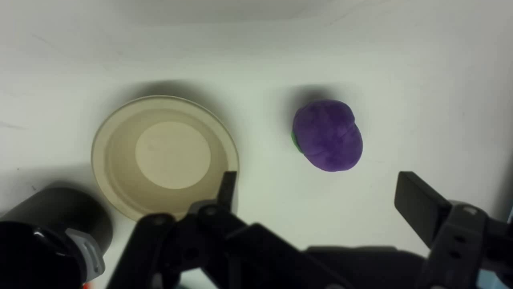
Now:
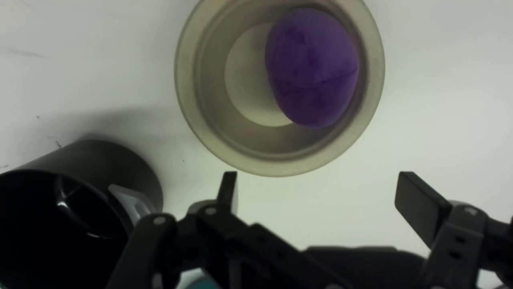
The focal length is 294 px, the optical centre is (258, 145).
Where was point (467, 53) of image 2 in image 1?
hidden
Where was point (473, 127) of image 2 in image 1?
[345, 179]
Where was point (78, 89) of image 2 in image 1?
[48, 150]
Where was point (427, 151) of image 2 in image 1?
[312, 196]
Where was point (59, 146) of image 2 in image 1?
[35, 190]
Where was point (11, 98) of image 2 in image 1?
out of view
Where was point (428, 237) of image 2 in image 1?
on the gripper
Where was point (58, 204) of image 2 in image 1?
[34, 231]
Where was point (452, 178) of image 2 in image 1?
[333, 214]
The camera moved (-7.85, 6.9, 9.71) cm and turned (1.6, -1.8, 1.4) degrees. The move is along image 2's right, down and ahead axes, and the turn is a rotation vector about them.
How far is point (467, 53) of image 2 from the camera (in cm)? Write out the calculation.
Same point in image 1: hidden, so can't triangulate
Estimated depth ≈ 25.6 cm
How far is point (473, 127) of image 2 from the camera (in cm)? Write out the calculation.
Same point in image 1: (345, 179)
Lens distortion: small
Without the rotation = (345, 179) rotated by (-1.6, 1.8, -1.4) degrees = (356, 185)
Parallax in x = 356 - 473 = -117 px
Pixels from centre = 356 - 258 = 98 px
Depth = (focal length × move right - pixels from centre × move ahead) / parallax = (294 × (-7.85) - 98 × 9.71) / (-117) = (-2307.9 - 951.58) / (-117) = -3259.48 / (-117) = 27.9 cm
